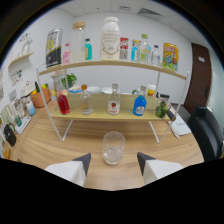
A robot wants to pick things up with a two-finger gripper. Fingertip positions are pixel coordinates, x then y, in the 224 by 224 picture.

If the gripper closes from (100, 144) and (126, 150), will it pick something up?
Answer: Yes

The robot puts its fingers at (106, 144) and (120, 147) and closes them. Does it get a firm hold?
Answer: No

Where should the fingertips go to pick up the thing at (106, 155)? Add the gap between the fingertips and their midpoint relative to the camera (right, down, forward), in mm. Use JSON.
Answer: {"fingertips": [[100, 144], [127, 146]], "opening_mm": 82, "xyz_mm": [5, 99, 250]}

